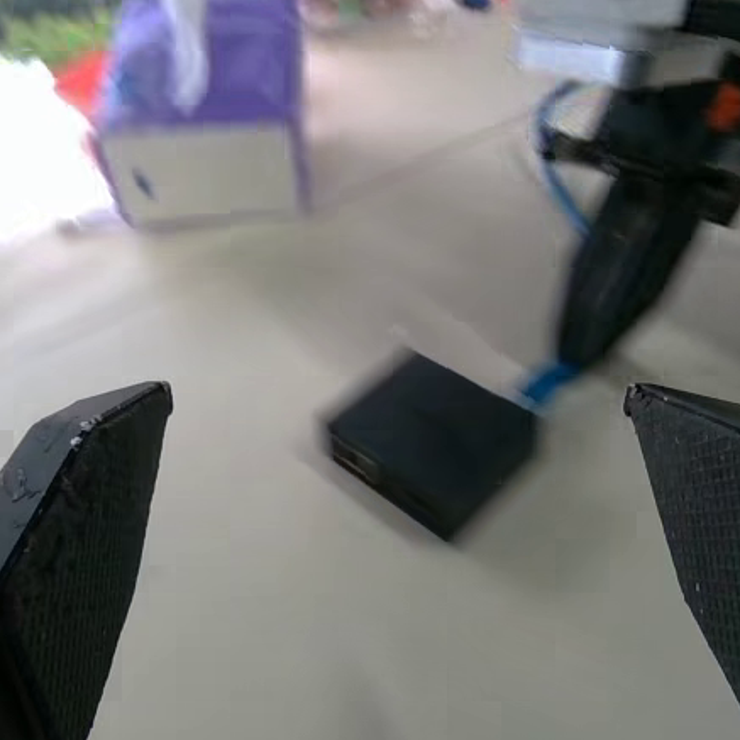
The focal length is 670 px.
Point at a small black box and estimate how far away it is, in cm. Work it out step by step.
Pixel: (427, 437)
Edges: (369, 390), (501, 486)
Apparent size = sqrt((501 - 369)**2 + (486 - 390)**2) = 163 px
Real size ~ 5.0 cm
Depth = focal length * real size / apparent size = 670 * 5.0 / 163 = 20.6 cm
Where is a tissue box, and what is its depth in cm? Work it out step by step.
Pixel: (220, 161)
Edges: (99, 112), (302, 104)
Apparent size = sqrt((302 - 99)**2 + (112 - 104)**2) = 203 px
Real size ~ 8.3 cm
Depth = focal length * real size / apparent size = 670 * 8.3 / 203 = 27.4 cm
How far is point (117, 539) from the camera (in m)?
0.079
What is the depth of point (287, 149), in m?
0.291
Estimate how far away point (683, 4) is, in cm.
16.0
